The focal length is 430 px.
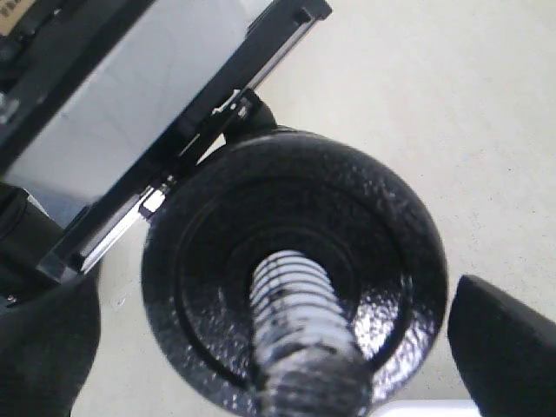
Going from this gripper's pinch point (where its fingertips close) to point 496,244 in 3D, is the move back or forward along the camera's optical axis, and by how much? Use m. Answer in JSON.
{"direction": "forward", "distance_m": 0.254}

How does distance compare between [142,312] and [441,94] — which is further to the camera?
[441,94]

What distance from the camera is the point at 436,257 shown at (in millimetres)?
111

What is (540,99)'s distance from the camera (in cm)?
46.0

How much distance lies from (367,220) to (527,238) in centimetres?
32.1

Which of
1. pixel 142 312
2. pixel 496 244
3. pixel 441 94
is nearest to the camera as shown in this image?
pixel 496 244

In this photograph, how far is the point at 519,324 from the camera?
0.090 meters

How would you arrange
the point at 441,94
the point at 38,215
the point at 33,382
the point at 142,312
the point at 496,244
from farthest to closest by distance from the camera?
the point at 441,94, the point at 142,312, the point at 38,215, the point at 496,244, the point at 33,382

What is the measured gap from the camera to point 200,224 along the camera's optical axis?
0.113m

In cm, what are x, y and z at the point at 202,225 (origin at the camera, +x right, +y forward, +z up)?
(-2.0, 11.4, -0.9)

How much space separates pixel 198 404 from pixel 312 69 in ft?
1.555

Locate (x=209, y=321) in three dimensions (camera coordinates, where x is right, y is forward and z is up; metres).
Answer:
(-0.019, 0.119, -0.037)

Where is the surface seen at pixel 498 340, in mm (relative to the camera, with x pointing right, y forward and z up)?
(49, 96, -34)

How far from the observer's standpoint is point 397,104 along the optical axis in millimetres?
532

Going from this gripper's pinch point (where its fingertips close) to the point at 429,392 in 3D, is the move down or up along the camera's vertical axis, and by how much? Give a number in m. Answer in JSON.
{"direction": "down", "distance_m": 0.117}

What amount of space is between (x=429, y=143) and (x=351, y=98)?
13.8cm

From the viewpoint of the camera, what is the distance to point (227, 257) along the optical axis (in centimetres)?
11.5

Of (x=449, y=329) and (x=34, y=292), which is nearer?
(x=449, y=329)

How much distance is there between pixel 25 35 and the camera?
0.414 ft

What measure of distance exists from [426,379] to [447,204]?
0.166m

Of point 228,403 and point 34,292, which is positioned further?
point 34,292

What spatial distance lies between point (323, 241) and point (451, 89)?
47.0 cm

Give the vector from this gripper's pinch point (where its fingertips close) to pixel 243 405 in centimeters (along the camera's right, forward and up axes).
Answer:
(-0.9, 0.1, -2.8)

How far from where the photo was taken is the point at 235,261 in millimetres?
115

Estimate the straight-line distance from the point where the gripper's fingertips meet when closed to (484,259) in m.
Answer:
0.308

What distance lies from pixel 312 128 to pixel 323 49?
178mm

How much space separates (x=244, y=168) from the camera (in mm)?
110
